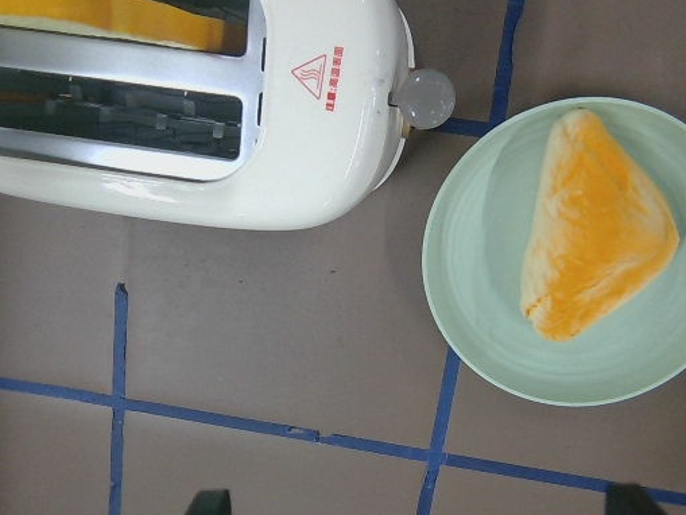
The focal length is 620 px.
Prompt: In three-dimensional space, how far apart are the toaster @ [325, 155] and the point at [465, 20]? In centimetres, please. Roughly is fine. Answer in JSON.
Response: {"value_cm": 18}

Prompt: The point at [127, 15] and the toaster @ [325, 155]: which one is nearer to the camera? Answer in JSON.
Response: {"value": "point at [127, 15]"}

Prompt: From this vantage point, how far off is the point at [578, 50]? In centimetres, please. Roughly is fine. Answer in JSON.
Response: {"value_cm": 38}

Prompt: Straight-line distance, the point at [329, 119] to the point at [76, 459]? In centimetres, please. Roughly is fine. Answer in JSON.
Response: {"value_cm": 39}

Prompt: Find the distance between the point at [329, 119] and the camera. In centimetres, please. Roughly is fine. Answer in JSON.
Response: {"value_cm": 26}

